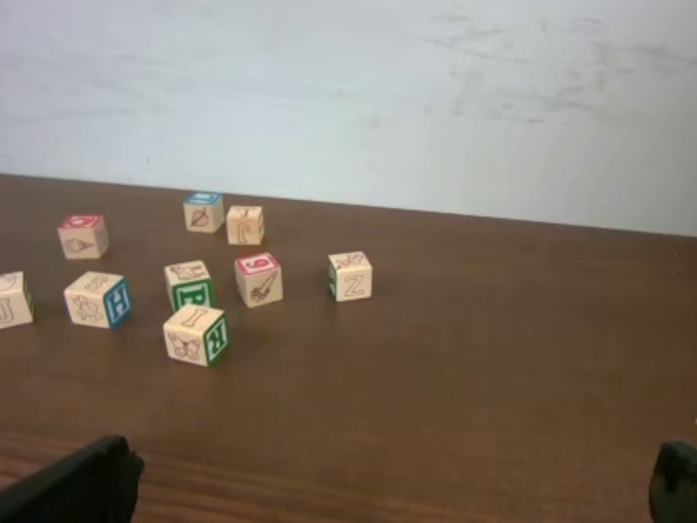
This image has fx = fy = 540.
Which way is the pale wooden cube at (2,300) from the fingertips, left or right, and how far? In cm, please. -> left by 28.3 cm
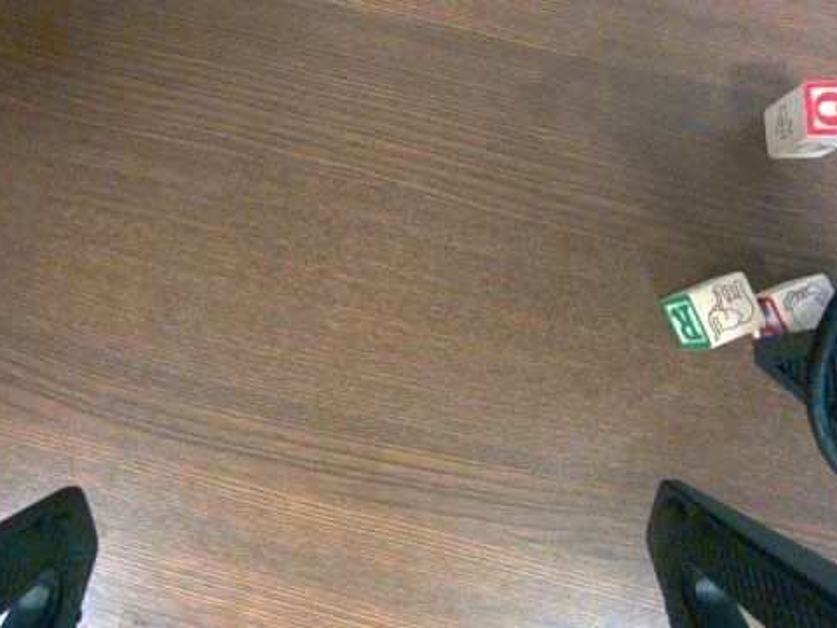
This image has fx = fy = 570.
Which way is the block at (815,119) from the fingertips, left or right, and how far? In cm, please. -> right by 23.0 cm
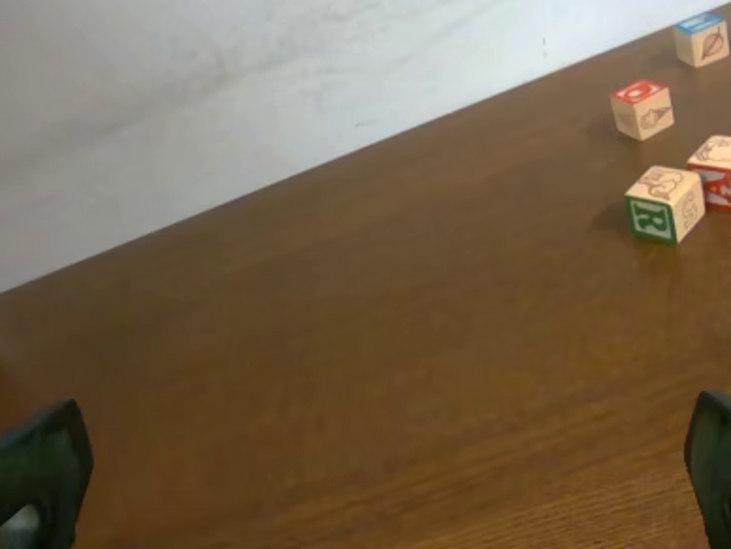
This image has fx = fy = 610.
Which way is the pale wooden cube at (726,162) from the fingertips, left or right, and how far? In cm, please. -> right by 18.7 cm
